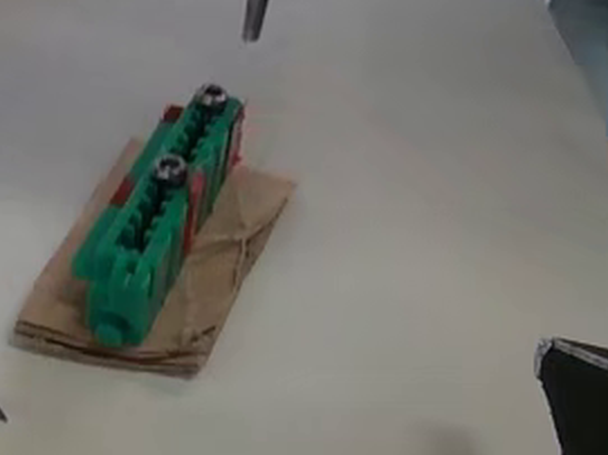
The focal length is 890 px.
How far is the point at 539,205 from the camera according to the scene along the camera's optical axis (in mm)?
166

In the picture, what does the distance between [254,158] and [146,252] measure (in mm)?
49

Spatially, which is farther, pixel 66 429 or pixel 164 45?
pixel 164 45

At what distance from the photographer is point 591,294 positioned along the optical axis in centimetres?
15.0

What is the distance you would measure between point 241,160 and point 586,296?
0.206 feet

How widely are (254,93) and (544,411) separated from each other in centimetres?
8.5

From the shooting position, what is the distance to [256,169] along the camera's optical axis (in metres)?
0.160

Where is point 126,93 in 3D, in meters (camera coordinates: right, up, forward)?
(-0.035, 0.026, 0.172)

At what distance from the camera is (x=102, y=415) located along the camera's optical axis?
0.114 m

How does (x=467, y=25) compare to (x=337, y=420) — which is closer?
(x=337, y=420)

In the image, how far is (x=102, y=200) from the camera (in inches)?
5.64

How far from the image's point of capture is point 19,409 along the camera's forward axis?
11.2cm

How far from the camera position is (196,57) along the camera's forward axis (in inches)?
7.30

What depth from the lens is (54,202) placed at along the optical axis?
14.5cm

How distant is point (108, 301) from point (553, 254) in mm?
78

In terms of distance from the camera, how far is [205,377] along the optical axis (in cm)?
12.2

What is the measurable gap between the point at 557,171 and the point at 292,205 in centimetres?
5.3

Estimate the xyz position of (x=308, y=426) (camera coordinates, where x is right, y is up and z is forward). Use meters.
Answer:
(0.000, -0.027, 0.119)

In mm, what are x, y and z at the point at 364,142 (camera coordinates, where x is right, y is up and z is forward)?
(11, 16, 172)

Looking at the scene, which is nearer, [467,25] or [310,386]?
[310,386]

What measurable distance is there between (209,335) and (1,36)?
3.65 inches
